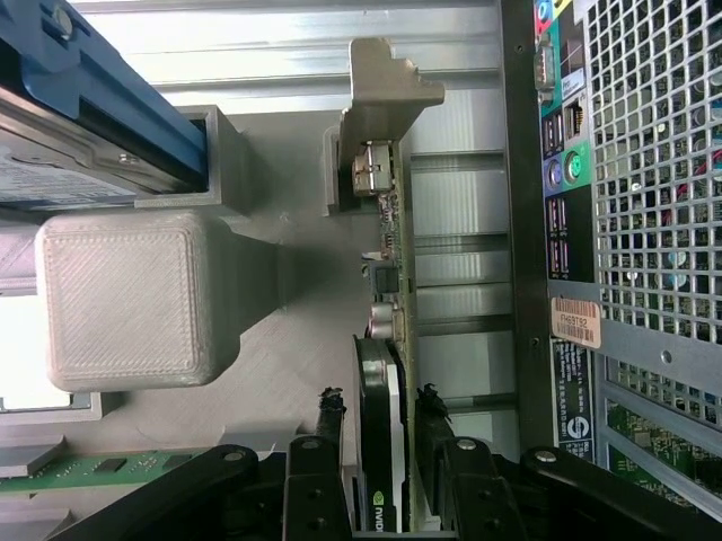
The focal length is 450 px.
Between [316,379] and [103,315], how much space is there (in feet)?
0.495

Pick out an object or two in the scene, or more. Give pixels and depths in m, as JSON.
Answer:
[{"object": "gpu", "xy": [381, 472], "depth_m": 0.132}]

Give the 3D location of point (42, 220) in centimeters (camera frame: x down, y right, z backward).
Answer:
(-2.5, -14.6, -20.1)

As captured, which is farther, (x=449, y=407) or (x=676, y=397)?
(x=449, y=407)

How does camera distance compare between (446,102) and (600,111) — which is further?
(446,102)

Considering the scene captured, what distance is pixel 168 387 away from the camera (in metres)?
0.071

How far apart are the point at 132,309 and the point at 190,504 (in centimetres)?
4.1

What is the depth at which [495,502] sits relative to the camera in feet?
0.261

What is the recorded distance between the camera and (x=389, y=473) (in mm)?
132

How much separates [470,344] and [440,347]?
0.015m

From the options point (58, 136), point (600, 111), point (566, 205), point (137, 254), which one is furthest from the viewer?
point (566, 205)

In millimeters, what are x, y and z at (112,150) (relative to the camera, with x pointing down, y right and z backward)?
(-32, -64, -114)

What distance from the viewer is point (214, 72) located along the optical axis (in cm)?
21.1

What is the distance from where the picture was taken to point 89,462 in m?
0.197

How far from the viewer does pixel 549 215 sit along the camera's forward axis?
194 millimetres

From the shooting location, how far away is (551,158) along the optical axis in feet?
0.617

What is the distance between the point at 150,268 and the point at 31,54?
0.044 meters

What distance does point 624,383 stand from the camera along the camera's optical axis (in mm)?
185
